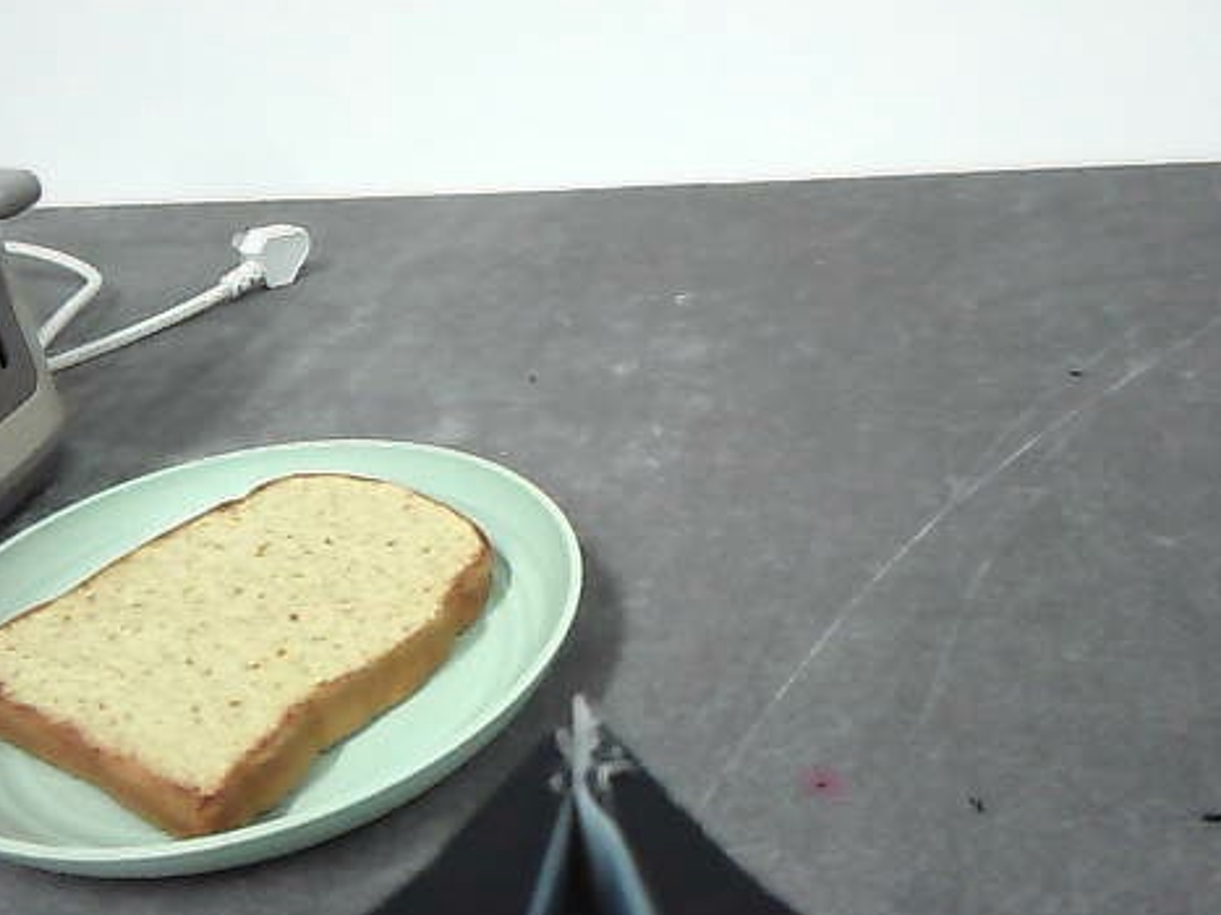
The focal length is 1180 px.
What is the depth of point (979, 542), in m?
0.385
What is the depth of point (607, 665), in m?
0.348
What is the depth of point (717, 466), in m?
0.444
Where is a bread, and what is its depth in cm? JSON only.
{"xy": [184, 681], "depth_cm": 32.4}
